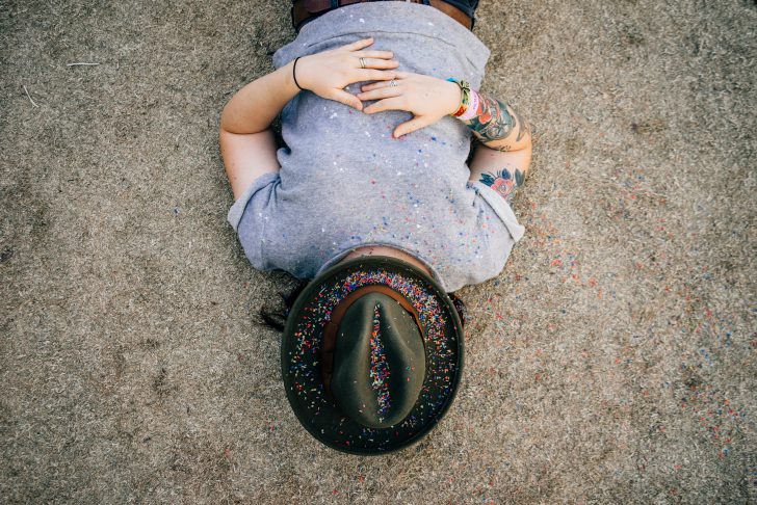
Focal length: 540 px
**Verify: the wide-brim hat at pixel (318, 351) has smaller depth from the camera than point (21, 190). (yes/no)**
yes

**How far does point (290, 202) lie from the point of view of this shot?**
100.2cm

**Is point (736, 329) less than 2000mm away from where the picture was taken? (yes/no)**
yes

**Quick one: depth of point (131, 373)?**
127.8cm

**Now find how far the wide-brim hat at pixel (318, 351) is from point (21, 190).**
89.3cm

